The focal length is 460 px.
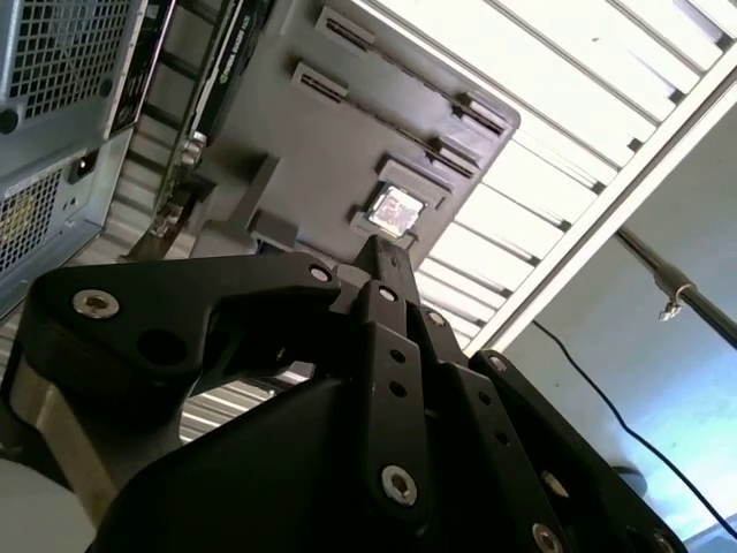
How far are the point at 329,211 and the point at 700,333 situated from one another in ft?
5.391

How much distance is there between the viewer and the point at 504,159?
1.153 ft

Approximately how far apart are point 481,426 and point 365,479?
3.0cm

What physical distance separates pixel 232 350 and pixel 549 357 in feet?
5.270

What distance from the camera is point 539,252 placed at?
39.5cm

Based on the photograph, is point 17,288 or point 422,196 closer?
point 17,288

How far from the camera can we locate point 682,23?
0.304 meters

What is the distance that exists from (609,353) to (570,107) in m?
1.446

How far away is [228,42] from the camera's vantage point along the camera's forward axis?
235 mm

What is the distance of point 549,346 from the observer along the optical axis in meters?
1.509

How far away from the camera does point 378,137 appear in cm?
33.3

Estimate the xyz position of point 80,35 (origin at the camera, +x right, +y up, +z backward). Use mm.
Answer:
(-129, 108, -202)

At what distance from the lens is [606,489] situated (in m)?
0.084

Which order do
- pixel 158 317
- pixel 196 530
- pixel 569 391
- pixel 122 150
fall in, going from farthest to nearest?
pixel 569 391 > pixel 122 150 > pixel 158 317 > pixel 196 530

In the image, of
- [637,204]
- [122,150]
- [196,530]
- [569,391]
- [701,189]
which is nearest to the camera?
[196,530]

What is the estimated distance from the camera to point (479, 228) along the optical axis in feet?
1.257

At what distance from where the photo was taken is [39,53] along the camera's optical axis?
18.1cm

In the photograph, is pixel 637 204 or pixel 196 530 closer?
pixel 196 530

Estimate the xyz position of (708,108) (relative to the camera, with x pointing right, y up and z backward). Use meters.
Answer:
(0.252, 0.123, -0.333)

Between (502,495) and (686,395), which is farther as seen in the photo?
(686,395)

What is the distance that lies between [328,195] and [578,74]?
0.200 meters

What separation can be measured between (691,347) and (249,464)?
1879 mm

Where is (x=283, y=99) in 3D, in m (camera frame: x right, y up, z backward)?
(-0.059, 0.123, -0.318)
